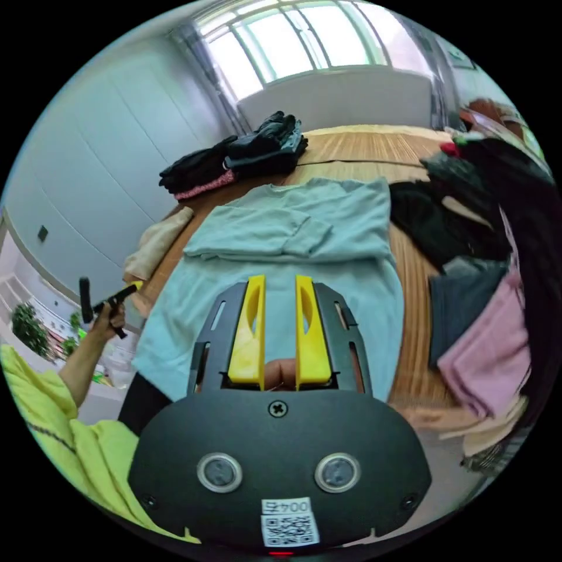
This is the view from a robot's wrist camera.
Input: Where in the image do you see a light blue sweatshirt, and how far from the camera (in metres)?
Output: <281, 276>, 0.272 metres
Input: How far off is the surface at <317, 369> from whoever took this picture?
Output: 0.061 metres
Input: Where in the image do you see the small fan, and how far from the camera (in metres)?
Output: not in view
